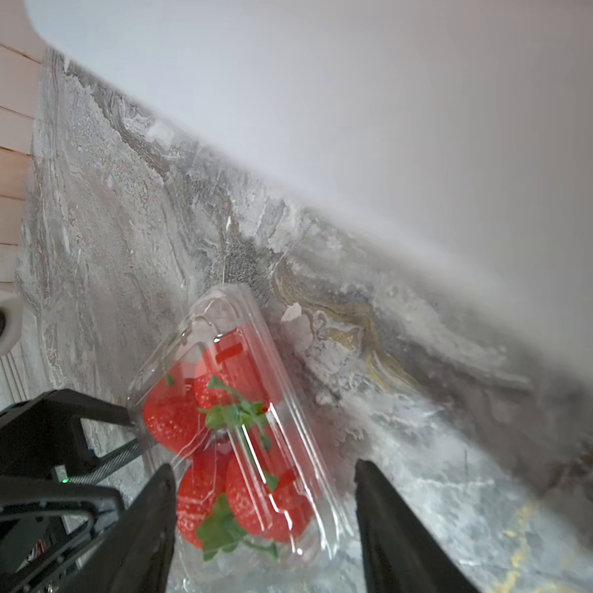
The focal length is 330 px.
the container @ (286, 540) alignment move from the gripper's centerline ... right 0 inches / down 2 inches
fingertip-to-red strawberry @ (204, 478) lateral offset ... left 1 inch
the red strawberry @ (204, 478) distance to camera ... 6 inches
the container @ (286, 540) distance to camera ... 5 inches
